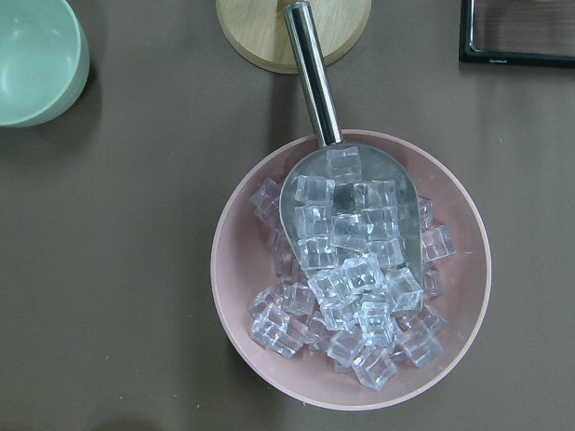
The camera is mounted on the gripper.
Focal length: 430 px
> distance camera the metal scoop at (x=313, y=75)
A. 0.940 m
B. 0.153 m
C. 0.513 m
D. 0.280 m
D
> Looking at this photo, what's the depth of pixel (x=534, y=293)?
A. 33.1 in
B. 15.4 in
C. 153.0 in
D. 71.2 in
B
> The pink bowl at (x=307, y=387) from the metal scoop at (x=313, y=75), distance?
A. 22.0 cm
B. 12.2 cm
A
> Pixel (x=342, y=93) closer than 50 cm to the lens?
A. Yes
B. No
A
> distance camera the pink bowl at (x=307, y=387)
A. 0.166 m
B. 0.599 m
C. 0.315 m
C
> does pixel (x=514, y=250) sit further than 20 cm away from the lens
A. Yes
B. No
A
